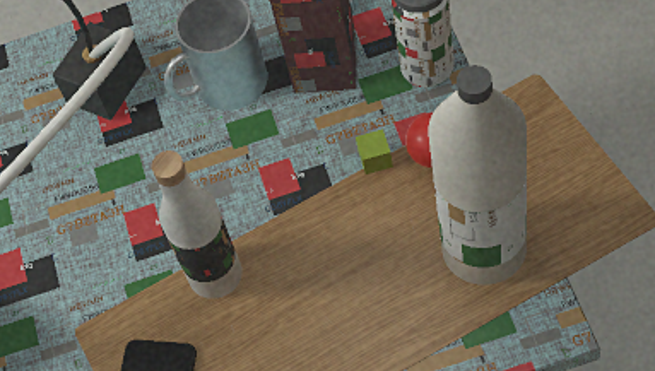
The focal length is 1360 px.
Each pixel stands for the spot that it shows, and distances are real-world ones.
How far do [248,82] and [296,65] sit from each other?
0.06 meters

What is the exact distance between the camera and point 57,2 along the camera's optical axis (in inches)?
102.06

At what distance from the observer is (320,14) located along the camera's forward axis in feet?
4.76

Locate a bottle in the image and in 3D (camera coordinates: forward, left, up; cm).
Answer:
[195, 229], at (133.5, 12.9, -4.4)

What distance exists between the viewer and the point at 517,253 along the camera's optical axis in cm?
139.8

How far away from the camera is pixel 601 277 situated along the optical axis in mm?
2162

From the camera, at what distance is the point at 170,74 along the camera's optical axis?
1.51 meters

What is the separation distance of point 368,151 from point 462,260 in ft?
0.58

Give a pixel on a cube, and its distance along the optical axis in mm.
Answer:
(373,151), 1489 mm

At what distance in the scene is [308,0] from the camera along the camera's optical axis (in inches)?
56.36

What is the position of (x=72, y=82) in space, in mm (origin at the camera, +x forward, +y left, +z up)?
(1554, 293, 118)

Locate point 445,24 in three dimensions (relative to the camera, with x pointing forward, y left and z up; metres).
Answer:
(1.476, -0.126, 0.172)

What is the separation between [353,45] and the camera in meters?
1.56

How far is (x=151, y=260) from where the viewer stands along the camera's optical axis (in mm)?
1493

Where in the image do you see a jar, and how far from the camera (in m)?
(423,26), 1.457 m
